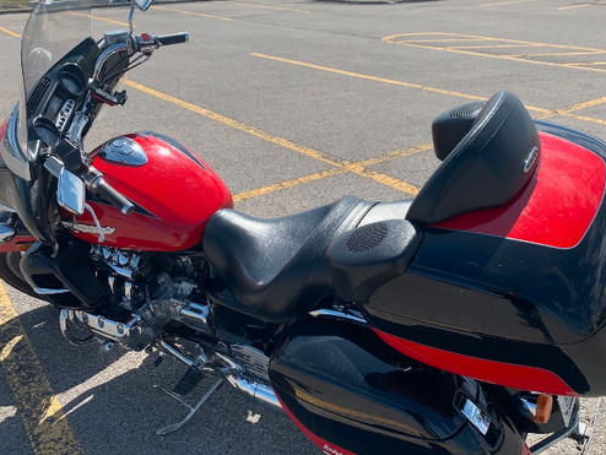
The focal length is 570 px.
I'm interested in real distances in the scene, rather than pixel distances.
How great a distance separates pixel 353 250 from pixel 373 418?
0.51 meters

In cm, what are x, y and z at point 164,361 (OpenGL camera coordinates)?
(-68, -66, -288)

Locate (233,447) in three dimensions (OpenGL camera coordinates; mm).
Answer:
(-280, -892, -2358)

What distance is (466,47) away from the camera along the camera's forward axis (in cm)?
1121

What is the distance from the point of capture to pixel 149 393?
2.67m

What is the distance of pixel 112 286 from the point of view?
2.40 m

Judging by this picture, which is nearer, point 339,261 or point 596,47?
point 339,261

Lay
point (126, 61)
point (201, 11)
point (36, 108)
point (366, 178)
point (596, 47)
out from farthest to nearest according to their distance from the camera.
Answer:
point (201, 11) > point (596, 47) > point (366, 178) > point (126, 61) > point (36, 108)

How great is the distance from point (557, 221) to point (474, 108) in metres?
0.80

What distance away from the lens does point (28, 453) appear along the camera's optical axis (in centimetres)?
237

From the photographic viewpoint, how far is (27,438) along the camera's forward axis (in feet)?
8.01

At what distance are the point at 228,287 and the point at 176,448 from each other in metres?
0.73

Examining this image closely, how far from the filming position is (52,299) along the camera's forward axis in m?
2.45

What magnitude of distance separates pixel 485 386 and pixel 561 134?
3.00 ft

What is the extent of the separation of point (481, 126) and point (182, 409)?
1798 millimetres

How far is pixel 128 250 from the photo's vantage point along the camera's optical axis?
7.65 feet

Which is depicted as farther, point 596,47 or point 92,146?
point 596,47

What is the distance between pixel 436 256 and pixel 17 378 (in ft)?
7.25

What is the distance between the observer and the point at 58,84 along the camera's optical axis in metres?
2.20

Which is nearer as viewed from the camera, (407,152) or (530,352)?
(530,352)

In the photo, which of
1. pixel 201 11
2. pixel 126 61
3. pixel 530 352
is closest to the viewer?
pixel 530 352

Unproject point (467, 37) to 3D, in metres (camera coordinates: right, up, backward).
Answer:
(3.70, 4.26, -12.67)

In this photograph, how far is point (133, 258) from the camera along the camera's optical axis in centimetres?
233
